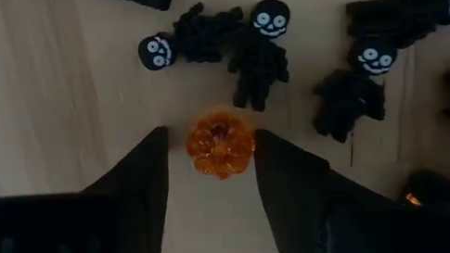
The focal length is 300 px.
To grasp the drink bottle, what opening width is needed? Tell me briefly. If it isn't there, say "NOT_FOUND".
NOT_FOUND
